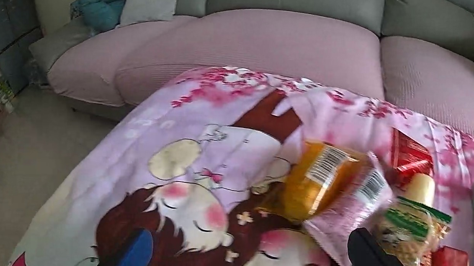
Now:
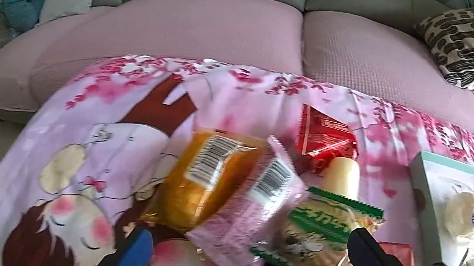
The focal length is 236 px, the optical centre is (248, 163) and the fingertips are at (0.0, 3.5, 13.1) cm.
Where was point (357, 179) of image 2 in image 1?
[432, 194]
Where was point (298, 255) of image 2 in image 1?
[392, 243]
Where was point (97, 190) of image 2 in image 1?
[214, 181]
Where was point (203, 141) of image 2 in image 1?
[319, 149]
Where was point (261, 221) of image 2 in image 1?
[363, 217]
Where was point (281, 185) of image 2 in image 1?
[379, 191]
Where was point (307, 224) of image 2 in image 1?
[398, 221]
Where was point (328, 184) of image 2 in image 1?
[410, 195]
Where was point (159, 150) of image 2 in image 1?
[272, 153]
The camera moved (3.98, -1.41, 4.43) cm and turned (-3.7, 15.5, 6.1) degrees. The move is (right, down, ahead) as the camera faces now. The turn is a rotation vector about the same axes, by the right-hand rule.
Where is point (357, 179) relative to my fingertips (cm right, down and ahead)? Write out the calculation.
In image 1: (432, 194)
Lens distortion: significant, but it mostly cancels in the depth
Without the rotation = (432, 194) rotated by (3.7, -15.5, -6.1) degrees = (346, 161)
Parallax in y = 161 − 179 = -18 px
Pixels from centre = 161 − 163 = -2 px
Depth = (focal length × move down − pixels from centre × move ahead) / parallax = (236 × (-1.41) − (-2) × 4.43) / (-18) = (-332.76 − (-8.86)) / (-18) = -323.9 / (-18) = 18.0 cm
Right of the camera ≈ 9.0 cm
Down from the camera ≈ 1.3 cm
From the fingertips = (right, down, depth) − fingertips = (9.0, 1.3, 18.0) − (0.0, 3.5, 13.1) = (9.0, -2.2, 4.9) cm
Is that point where the fingertips would close? no
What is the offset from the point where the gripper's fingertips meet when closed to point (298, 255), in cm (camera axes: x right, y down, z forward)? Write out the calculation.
In image 1: (392, 243)
Lens distortion: too large to triangulate
Depth by eye ≈ 12.7 cm
Right of the camera ≈ 2.9 cm
Down from the camera ≈ 5.3 cm
From the fingertips = (right, down, depth) − fingertips = (2.9, 5.3, 12.7) − (0.0, 3.5, 13.1) = (2.9, 1.8, -0.4) cm
Is that point where the fingertips would close? maybe
